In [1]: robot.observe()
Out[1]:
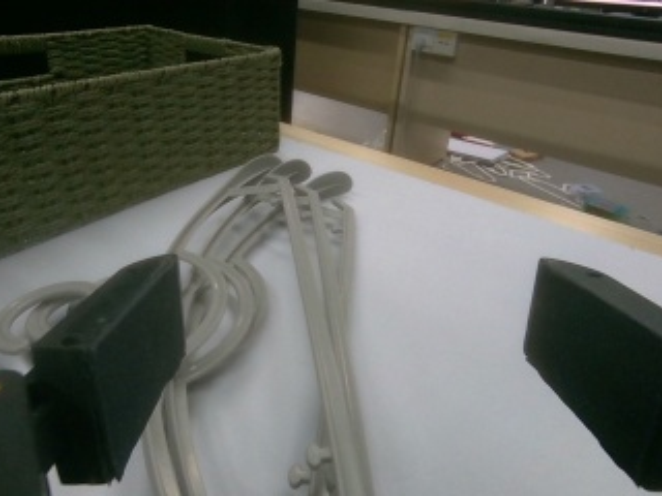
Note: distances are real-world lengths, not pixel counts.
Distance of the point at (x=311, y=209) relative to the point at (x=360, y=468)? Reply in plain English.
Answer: ~23.5 centimetres
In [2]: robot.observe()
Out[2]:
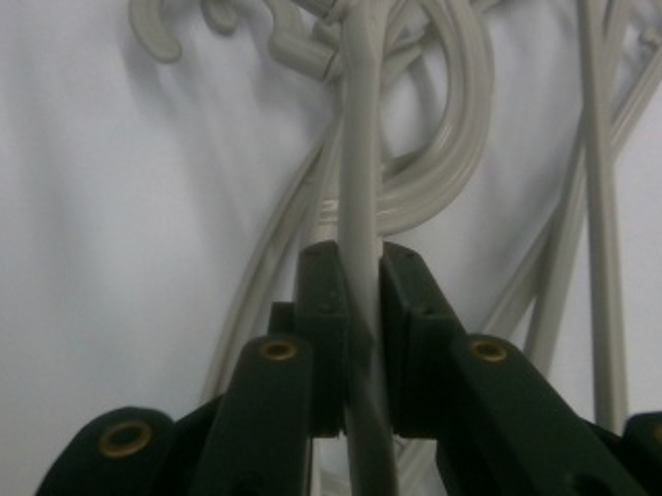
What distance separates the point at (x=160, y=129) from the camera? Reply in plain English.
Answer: Maybe 17.3 centimetres.
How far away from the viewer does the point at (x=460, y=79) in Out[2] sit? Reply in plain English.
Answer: About 19.1 centimetres.
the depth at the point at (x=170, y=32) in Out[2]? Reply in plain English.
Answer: The point at (x=170, y=32) in Out[2] sits about 16.8 centimetres away.
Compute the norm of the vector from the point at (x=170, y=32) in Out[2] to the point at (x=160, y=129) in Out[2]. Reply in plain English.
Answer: Estimated: 3.7 centimetres.
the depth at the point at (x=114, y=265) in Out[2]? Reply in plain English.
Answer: It's roughly 15.6 centimetres from the lens.
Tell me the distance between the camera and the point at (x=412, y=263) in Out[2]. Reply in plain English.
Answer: Depth: 9.3 centimetres.
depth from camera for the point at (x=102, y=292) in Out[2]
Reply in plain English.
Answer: 15.3 centimetres.
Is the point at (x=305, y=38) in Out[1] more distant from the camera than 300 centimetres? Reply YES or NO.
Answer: NO
